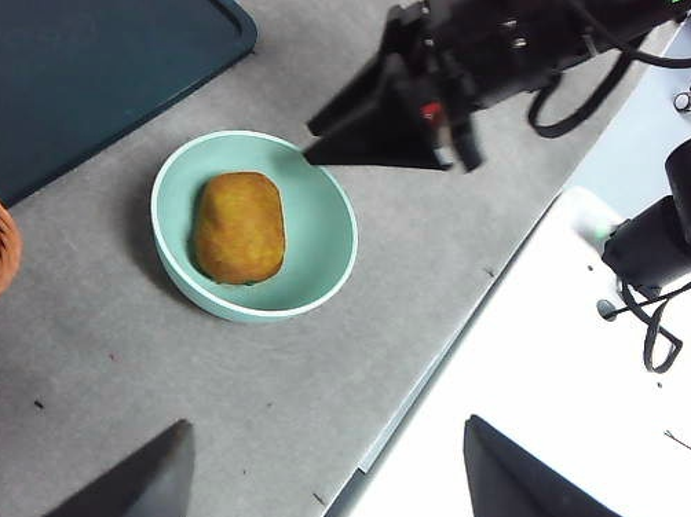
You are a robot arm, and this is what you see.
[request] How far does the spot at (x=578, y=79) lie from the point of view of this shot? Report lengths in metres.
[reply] roughly 0.651m
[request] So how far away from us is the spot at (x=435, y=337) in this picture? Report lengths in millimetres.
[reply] roughly 437mm
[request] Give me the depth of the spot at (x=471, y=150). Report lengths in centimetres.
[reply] roughly 36.1cm
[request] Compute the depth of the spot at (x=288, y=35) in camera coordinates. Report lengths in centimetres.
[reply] roughly 51.5cm
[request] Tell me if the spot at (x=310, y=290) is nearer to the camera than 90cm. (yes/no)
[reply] yes
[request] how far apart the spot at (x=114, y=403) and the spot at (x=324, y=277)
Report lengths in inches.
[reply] roughly 5.5in
